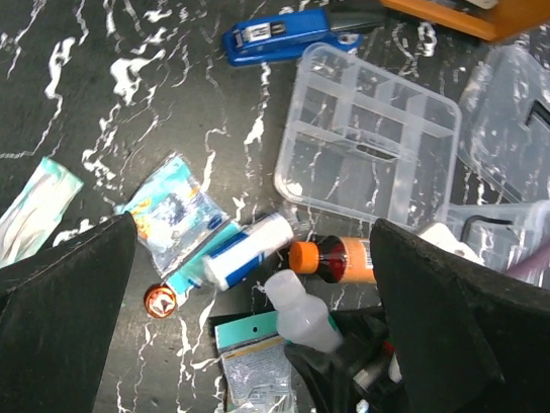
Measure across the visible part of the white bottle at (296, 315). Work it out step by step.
Physical span ~ 4.3 cm
Opposite edges: (277, 325), (323, 302)
Span in pixels = sqrt((323 - 277)**2 + (325 - 302)**2) = 51 px
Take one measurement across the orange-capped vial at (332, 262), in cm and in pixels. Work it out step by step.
Physical span ~ 4.2 cm
Opposite edges: (332, 236), (332, 282)
Span in pixels = 282 - 236 = 46 px
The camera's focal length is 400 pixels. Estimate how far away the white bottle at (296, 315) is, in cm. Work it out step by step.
Distance from the camera = focal length * physical span / span in pixels = 400 * 4.3 / 51 = 33.7 cm
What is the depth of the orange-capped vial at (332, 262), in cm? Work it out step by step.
Distance from the camera = focal length * physical span / span in pixels = 400 * 4.2 / 46 = 36.5 cm
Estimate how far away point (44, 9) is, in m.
0.318
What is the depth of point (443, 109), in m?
0.444
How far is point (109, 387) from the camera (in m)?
0.319
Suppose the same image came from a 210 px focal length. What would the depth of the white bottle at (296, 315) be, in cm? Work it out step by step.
Distance from the camera = focal length * physical span / span in pixels = 210 * 4.3 / 51 = 17.7 cm
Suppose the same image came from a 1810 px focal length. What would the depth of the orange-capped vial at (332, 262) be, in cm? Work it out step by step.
Distance from the camera = focal length * physical span / span in pixels = 1810 * 4.2 / 46 = 165.3 cm
